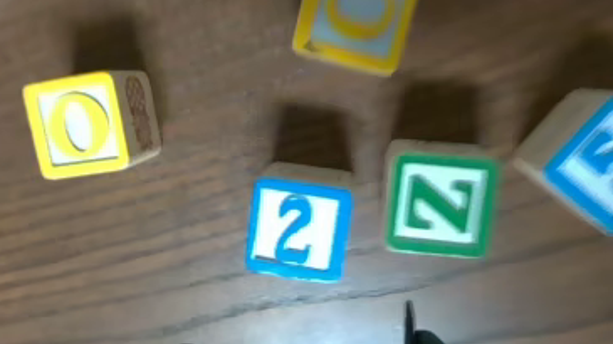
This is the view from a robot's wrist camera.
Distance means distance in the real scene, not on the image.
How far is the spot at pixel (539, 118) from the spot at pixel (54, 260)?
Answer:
183 mm.
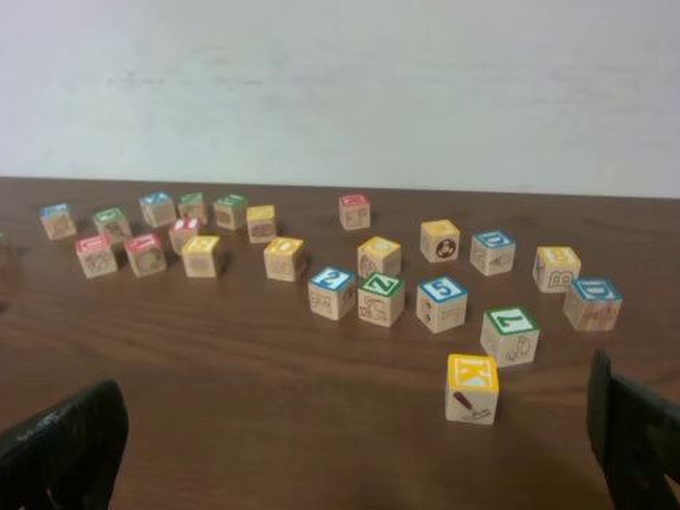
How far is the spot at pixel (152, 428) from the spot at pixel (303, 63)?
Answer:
445 mm.
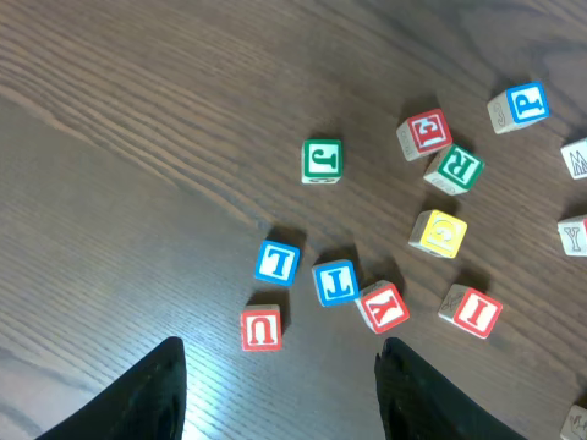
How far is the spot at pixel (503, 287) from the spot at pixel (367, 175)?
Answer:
151 mm.
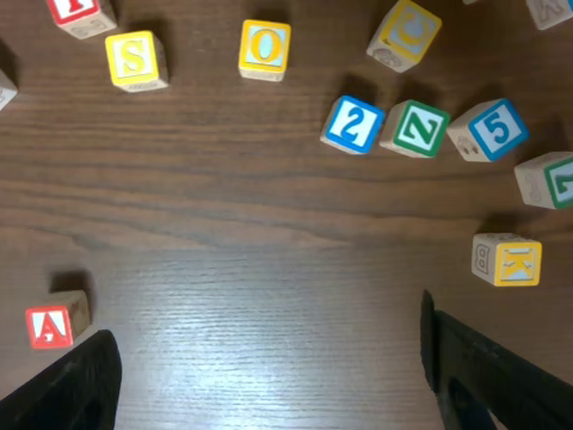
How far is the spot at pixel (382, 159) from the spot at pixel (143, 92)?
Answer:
177 mm.
